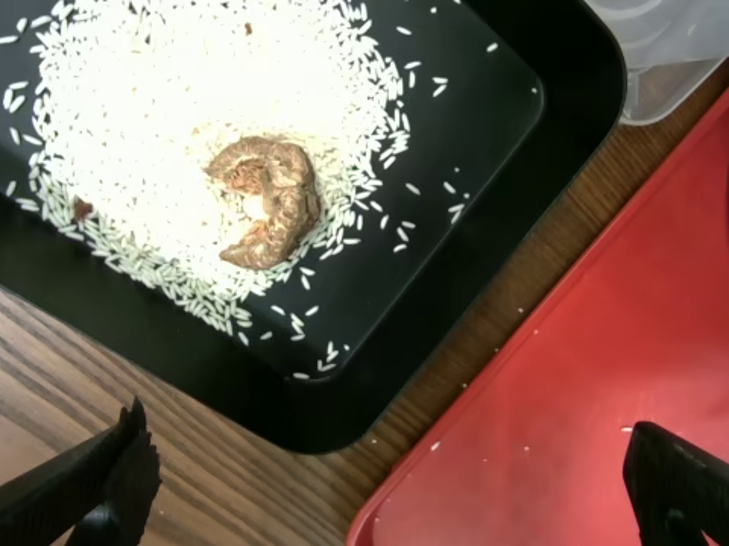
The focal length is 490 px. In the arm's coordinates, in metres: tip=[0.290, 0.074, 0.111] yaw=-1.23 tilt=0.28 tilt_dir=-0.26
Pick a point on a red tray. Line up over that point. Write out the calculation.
Red tray: pixel (669, 338)
Going straight down, the gripper lands at: (343, 290)
Error right in the picture ≈ 0.163 m
Error up in the picture ≈ -0.030 m
Picture right, in the arm's axes = (cos(yaw), sin(yaw)) = (cos(-1.23), sin(-1.23)) = (0.334, -0.942)
Picture up, in the arm's axes = (-sin(yaw), cos(yaw)) = (0.942, 0.334)
Move = error right × picture right + error up × picture up = 0.163 × (0.334, -0.942) + (-0.030) × (0.942, 0.334) = (0.026, -0.164) m
Target = tip + move = (0.290, 0.074) + (0.026, -0.164) = (0.316, -0.090) m
Distance to move = √(0.026² + (-0.164)²) = 0.166 m
Lined up before the move (within 0.02 m)? 0.166 ≥ 0.02, so no
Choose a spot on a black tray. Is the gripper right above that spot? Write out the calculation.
Black tray: pixel (398, 296)
Going straight down, the gripper lands at: (343, 290)
Error right in the picture ≈ 0.024 m
Error up in the picture ≈ -0.003 m
Picture right, in the arm's axes = (cos(yaw), sin(yaw)) = (cos(-1.23), sin(-1.23)) = (0.334, -0.942)
Picture up, in the arm's axes = (-sin(yaw), cos(yaw)) = (0.942, 0.334)
Move = error right × picture right + error up × picture up = 0.024 × (0.334, -0.942) + (-0.003) × (0.942, 0.334) = (0.005, -0.024) m
Target = tip + move = (0.290, 0.074) + (0.005, -0.024) = (0.295, 0.050) m
Distance to move = √(0.005² + (-0.024)²) = 0.025 m
Lined up (within 0.02 m)? 0.025 ≥ 0.02, so no
